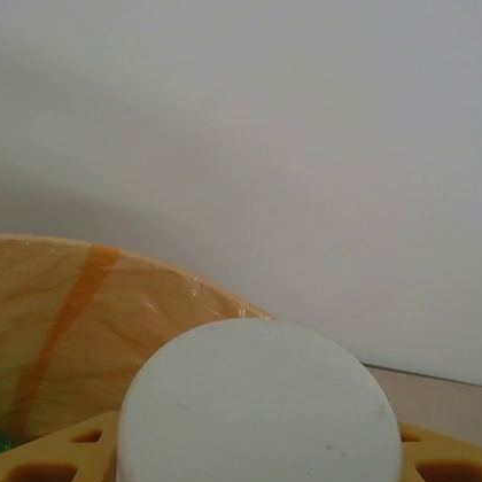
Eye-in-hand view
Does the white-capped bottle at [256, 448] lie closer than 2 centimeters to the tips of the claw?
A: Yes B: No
B
